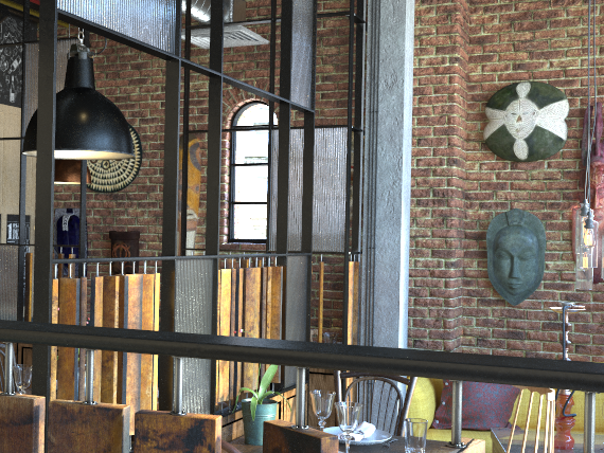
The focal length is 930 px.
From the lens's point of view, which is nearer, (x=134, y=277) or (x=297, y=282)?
(x=134, y=277)

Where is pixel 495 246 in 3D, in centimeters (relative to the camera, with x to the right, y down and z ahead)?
(125, 13, 636)

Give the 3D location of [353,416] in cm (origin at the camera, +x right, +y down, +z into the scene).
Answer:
(18, 66, 328)

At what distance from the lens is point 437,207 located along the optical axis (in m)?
6.22

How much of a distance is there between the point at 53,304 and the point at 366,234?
292cm

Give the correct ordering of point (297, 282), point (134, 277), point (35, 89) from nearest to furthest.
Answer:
point (134, 277), point (297, 282), point (35, 89)

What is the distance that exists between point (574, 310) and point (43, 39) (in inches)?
123

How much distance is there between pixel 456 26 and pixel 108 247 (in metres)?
3.16

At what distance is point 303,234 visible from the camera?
4.41 meters

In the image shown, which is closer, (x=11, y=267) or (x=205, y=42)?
(x=11, y=267)

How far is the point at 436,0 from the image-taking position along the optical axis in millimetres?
6236

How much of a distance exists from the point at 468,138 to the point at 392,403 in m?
2.18

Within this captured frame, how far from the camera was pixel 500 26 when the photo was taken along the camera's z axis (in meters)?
6.46

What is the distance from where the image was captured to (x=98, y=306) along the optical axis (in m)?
2.65

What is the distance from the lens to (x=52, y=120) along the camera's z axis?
2.39 metres

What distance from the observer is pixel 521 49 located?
21.0 ft

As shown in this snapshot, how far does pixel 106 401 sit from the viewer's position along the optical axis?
2.72 m

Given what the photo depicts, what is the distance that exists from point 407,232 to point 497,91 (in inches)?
63.8

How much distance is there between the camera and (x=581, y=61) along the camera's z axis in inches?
248

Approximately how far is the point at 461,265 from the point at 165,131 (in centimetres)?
370

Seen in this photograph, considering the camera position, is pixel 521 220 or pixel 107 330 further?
pixel 521 220

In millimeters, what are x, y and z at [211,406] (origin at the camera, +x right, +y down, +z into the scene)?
(-329, 660, 3392)

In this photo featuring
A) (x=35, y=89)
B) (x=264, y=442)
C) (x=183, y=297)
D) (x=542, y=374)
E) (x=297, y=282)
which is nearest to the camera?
(x=542, y=374)
